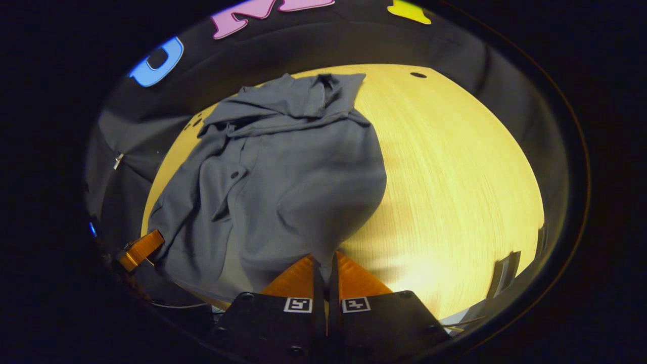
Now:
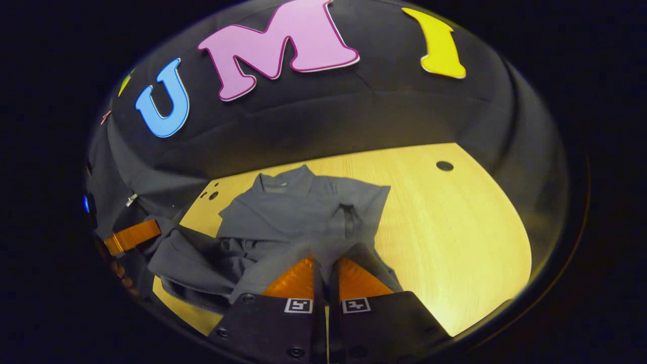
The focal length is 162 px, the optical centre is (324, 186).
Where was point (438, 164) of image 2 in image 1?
[412, 73]
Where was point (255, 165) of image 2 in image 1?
[238, 87]
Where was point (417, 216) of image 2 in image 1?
[393, 100]
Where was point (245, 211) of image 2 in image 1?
[230, 110]
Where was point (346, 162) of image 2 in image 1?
[325, 74]
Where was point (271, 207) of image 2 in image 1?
[254, 101]
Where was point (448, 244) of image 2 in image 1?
[428, 120]
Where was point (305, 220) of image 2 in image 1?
[286, 101]
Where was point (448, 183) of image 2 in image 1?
[421, 87]
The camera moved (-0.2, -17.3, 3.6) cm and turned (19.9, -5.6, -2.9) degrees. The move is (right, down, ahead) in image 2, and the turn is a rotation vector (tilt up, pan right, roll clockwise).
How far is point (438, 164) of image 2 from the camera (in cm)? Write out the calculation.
Same point in image 1: (412, 73)
Lens distortion: too large to triangulate
Estimated depth ≈ 39.8 cm
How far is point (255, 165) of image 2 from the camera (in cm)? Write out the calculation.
Same point in image 1: (238, 87)
Lens distortion: too large to triangulate
Estimated depth ≈ 57.3 cm
